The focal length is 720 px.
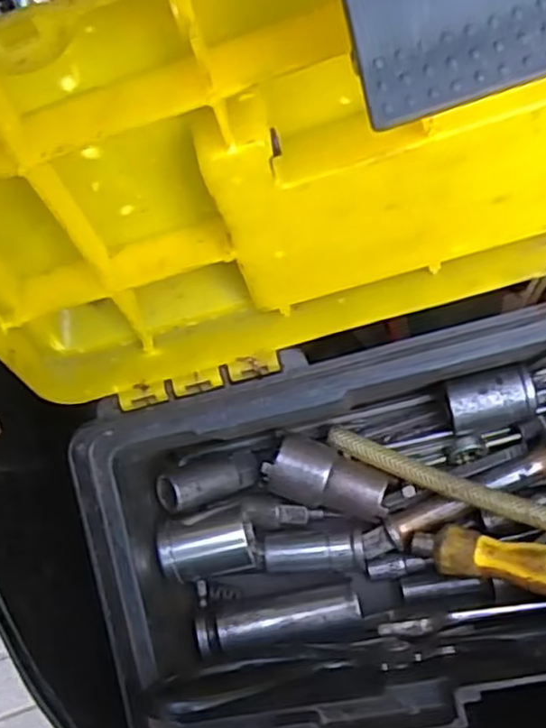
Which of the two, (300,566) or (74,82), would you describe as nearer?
(74,82)

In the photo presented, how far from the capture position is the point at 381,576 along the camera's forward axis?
0.333 m

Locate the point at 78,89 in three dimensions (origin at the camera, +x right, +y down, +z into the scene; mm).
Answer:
(-53, -72, 204)

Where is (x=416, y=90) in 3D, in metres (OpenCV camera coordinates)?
(0.028, -0.053, 0.159)

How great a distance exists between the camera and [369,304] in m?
0.271

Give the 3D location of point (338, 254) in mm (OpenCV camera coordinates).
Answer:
(21, -35, 255)

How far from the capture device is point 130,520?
0.294m

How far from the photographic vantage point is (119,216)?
245 mm

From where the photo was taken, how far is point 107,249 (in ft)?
0.837

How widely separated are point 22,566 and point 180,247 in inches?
5.38

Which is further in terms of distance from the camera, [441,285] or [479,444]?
[479,444]

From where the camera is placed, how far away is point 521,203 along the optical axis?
251mm

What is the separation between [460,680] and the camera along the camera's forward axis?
0.264m

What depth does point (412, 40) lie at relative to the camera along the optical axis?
0.521 ft

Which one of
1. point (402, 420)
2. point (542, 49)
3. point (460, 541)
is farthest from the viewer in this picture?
point (402, 420)

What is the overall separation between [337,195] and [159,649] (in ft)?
0.630

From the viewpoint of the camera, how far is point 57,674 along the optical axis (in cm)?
24.7

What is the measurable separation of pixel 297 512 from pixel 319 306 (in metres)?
0.111

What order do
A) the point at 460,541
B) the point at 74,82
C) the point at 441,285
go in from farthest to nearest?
the point at 460,541 → the point at 441,285 → the point at 74,82

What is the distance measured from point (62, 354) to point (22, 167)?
0.095 meters

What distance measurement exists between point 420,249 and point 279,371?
64 mm

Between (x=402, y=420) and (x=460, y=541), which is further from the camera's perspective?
(x=402, y=420)

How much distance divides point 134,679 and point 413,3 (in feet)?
0.811
